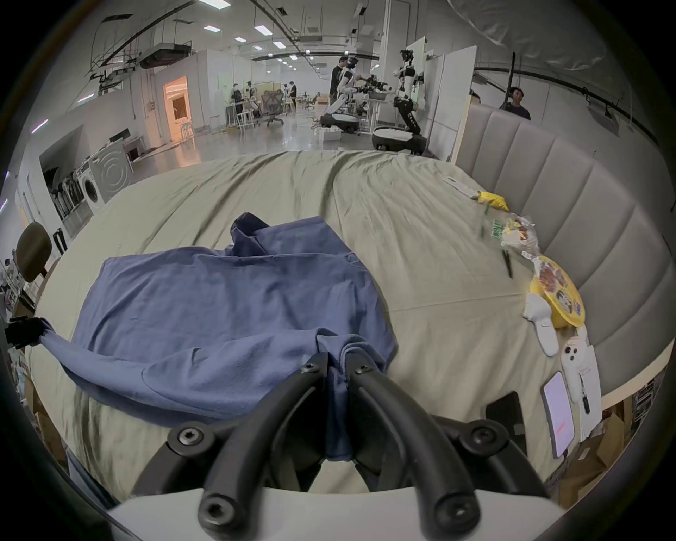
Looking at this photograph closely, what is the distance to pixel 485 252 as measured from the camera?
37.2 centimetres

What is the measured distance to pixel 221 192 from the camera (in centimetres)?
48.5

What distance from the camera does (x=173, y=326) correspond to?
0.225 meters

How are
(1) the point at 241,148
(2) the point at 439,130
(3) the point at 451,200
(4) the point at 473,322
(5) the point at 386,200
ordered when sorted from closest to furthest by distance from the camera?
1. (4) the point at 473,322
2. (5) the point at 386,200
3. (3) the point at 451,200
4. (2) the point at 439,130
5. (1) the point at 241,148

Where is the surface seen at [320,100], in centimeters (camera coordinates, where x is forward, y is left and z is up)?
(462.0, 53.2, 515.3)

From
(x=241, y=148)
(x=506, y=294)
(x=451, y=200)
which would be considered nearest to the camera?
(x=506, y=294)

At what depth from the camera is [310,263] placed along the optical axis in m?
0.302

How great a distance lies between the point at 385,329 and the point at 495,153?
2.609 feet

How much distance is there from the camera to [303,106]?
466.8cm

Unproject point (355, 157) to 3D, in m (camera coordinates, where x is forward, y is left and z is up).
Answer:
(0.692, -0.064, 0.435)

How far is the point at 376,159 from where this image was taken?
70.6cm

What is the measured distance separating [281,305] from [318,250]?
111 millimetres

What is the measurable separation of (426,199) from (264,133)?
14.517 feet

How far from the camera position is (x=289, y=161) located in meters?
0.651

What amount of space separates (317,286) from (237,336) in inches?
5.14

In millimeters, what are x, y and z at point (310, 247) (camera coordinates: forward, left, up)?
(325, 46, 39)

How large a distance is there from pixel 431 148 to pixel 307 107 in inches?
173.88

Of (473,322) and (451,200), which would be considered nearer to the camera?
(473,322)

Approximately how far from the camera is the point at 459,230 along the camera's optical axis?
1.362ft

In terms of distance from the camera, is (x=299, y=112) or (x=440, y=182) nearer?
(x=440, y=182)

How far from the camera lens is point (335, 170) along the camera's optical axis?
23.04 inches

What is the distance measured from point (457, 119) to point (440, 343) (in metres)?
2.708

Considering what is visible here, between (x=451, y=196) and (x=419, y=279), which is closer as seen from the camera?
(x=419, y=279)
